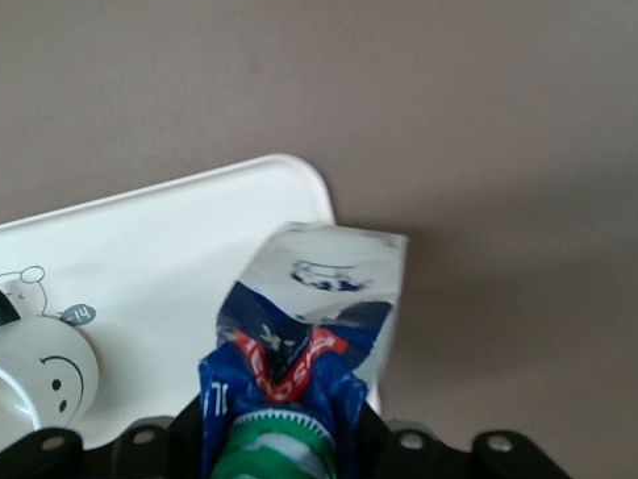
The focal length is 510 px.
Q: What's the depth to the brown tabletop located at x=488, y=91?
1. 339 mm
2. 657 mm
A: 1.
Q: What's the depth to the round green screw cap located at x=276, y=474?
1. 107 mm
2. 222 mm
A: 1.
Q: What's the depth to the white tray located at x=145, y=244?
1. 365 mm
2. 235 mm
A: 1.
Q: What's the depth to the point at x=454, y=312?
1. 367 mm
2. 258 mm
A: 1.
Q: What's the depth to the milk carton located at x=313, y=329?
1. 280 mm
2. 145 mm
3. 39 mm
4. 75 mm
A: 2.
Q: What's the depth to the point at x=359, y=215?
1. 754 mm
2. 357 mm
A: 2.
